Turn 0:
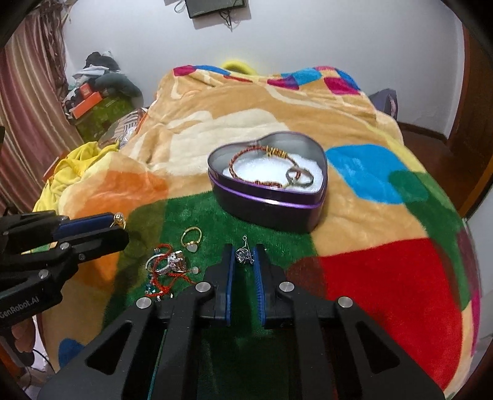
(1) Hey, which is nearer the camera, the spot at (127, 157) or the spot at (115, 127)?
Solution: It's the spot at (127, 157).
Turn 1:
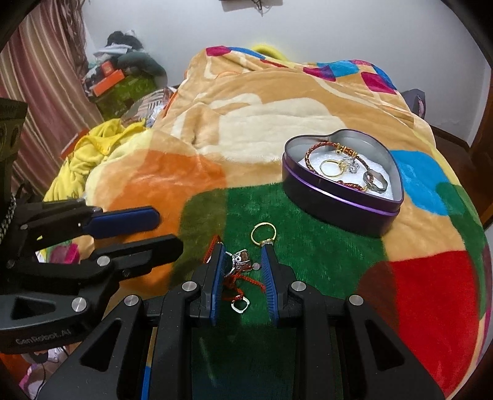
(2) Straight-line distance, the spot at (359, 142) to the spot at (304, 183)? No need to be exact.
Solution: Looks like 84 mm.
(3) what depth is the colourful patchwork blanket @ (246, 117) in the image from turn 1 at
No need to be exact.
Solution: It's 250 mm away.
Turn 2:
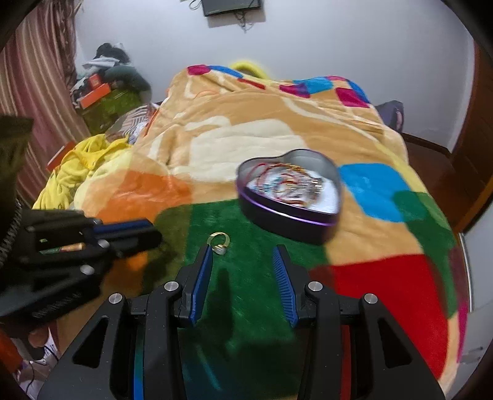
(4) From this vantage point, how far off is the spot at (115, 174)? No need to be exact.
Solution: About 208 mm from the camera.
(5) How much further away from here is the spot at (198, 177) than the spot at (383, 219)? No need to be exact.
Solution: My estimate is 75 mm.
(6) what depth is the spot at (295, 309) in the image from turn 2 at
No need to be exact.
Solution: Its depth is about 67 mm.
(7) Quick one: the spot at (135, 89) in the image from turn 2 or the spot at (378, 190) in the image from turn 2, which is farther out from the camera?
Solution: My answer is the spot at (135, 89) in the image from turn 2.
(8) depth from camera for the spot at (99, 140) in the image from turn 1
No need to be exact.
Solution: Roughly 477 mm.
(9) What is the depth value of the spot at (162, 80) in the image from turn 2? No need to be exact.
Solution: It's 1322 mm away.
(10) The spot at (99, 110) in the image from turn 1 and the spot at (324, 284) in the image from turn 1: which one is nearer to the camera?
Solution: The nearer one is the spot at (324, 284) in the image from turn 1.
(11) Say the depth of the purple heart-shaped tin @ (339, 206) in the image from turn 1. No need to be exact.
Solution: About 111 mm from the camera.
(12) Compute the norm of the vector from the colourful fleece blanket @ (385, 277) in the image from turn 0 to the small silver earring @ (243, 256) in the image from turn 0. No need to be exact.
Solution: I get 98 mm.
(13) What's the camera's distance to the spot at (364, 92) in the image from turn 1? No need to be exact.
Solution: Roughly 416 mm.
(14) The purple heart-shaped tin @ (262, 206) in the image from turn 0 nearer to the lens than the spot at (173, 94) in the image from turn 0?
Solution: Yep.
